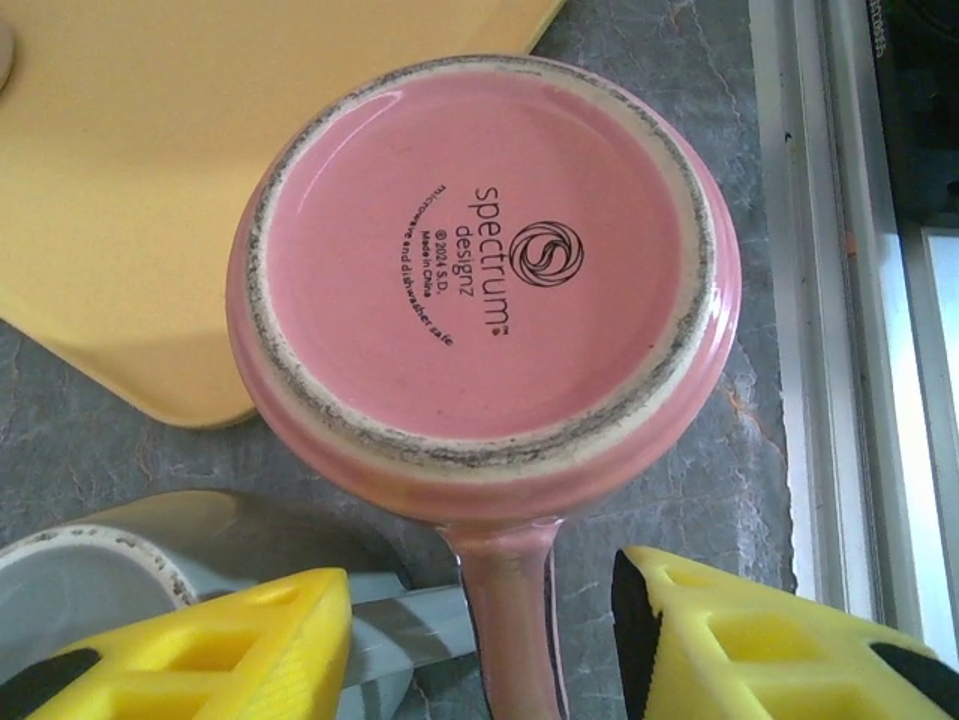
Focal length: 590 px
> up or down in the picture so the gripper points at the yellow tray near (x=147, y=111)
up
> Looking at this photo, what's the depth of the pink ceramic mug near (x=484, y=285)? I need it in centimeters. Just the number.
9.4
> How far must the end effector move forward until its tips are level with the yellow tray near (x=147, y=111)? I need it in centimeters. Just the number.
20.7
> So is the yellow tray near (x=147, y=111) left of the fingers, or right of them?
left
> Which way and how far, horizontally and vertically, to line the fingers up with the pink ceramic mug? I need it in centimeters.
0.0 right, 4.2 up
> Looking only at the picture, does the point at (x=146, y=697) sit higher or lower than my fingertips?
lower
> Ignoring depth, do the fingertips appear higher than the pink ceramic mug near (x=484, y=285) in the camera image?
no
